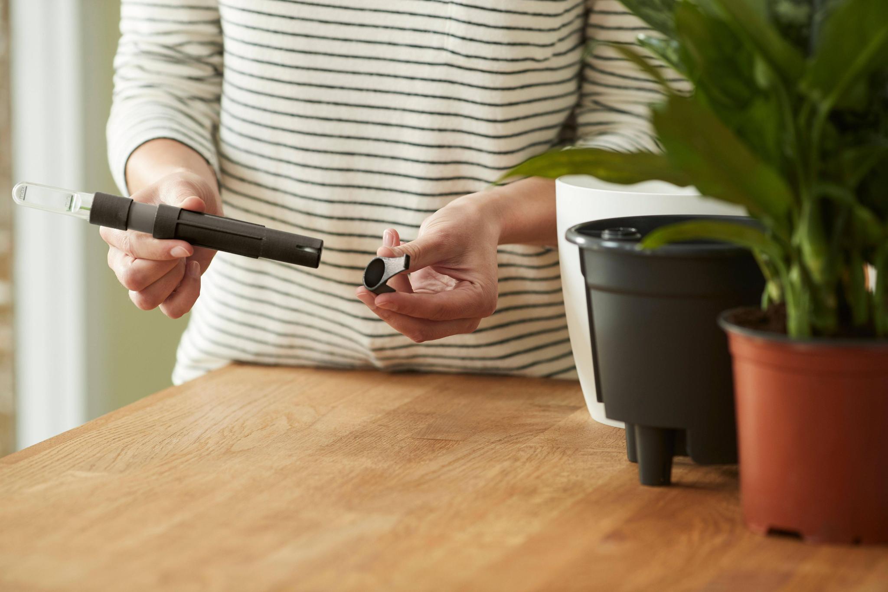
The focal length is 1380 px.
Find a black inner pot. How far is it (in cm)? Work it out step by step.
Pixel: (665, 335)
Opposite edges: (649, 216), (668, 482)
Size in the image = √((668 − 649)² + (482 − 216)²) = 267 px
Real size ≈ 17.8 cm
Distance from the camera = focal length × real size ÷ size in the image = 1380 × 17.8 ÷ 267 = 92.0 cm
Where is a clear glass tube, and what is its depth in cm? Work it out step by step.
Pixel: (53, 199)
Opposite edges: (12, 191), (91, 206)
Size in the image = √((91 − 12)² + (206 − 191)²) = 80 px
Real size ≈ 6.3 cm
Distance from the camera = focal length × real size ÷ size in the image = 1380 × 6.3 ÷ 80 = 108.7 cm
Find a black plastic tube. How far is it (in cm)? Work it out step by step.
Pixel: (205, 230)
Opposite edges: (91, 207), (319, 253)
Size in the image = √((319 − 91)² + (253 − 207)²) = 233 px
Real size ≈ 17.9 cm
Distance from the camera = focal length × real size ÷ size in the image = 1380 × 17.9 ÷ 233 = 106.0 cm
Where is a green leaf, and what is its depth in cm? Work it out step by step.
Pixel: (600, 166)
Opposite edges: (503, 175), (689, 180)
Size in the image = √((689 − 503)² + (180 − 175)²) = 186 px
Real size ≈ 11.4 cm
Distance from the camera = focal length × real size ÷ size in the image = 1380 × 11.4 ÷ 186 = 84.6 cm
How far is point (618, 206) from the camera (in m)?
1.01
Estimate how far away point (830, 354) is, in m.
0.81
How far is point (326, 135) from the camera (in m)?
1.33
